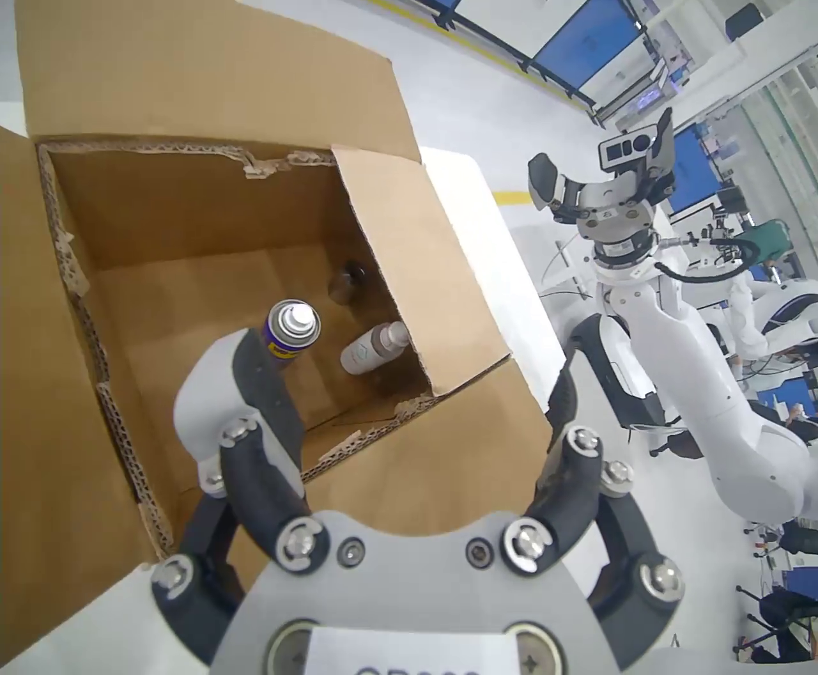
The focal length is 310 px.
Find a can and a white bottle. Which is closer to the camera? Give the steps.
Can: pixel (291, 328), depth ≈ 25.3 cm
White bottle: pixel (369, 349), depth ≈ 31.3 cm
Compare the depths: 25.3 < 31.3
Answer: can
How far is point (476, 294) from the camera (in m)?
0.320
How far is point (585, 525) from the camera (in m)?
0.067
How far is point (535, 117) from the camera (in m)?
2.918
